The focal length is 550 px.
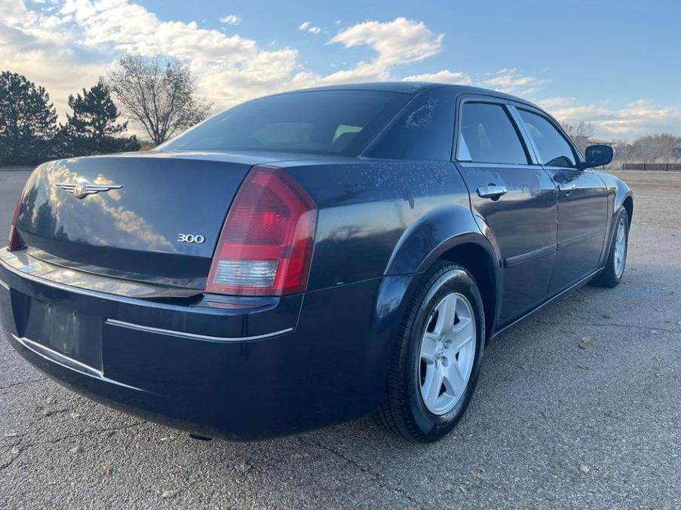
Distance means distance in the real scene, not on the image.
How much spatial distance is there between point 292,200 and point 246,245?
20 centimetres

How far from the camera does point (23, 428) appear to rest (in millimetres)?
2392

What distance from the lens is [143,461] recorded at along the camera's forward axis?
7.10ft

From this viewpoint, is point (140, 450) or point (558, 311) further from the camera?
point (558, 311)

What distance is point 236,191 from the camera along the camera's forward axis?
68.3 inches

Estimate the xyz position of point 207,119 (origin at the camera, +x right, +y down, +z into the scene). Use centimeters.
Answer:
(-80, -81, 328)

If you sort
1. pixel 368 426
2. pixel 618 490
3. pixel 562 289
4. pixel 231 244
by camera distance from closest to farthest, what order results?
pixel 231 244 < pixel 618 490 < pixel 368 426 < pixel 562 289

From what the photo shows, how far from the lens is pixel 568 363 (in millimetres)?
3244

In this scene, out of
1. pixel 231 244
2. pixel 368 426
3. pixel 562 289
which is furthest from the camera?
pixel 562 289

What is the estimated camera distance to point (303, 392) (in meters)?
1.79

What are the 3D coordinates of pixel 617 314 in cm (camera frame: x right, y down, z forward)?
(216, 47, 428)

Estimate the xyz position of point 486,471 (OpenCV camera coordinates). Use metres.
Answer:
(0.57, 0.84, 2.13)

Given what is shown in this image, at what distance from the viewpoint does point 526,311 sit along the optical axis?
10.6ft

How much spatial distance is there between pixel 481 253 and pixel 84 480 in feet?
6.28

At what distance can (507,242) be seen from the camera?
2.78m

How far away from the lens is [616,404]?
2.71 meters

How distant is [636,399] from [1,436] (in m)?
2.96

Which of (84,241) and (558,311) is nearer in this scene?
(84,241)

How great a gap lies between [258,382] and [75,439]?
1146 millimetres

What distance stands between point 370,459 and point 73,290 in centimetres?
129

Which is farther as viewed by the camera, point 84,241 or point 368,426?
point 368,426

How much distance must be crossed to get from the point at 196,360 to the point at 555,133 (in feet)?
10.9

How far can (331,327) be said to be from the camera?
180cm
